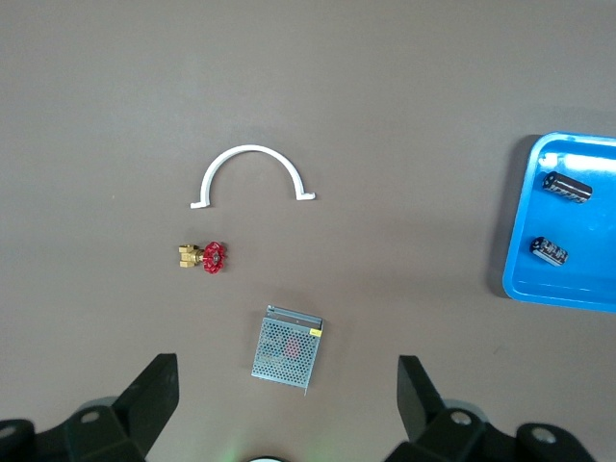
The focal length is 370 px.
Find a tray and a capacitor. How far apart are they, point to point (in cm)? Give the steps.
Tray: at (582, 228), depth ≈ 59.3 cm
Capacitor: at (559, 183), depth ≈ 55.8 cm
Gap across the image ≈ 9.1 cm
Depth gap = 59.3 − 55.8 = 3.5 cm
Straight-line distance = √(gap across the image² + depth gap²) = √(9.1² + 3.5²) = 9.7 cm
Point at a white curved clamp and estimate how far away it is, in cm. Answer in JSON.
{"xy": [248, 148], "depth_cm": 58.2}
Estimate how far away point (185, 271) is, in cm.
64.5
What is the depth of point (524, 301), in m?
0.584
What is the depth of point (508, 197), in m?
0.594
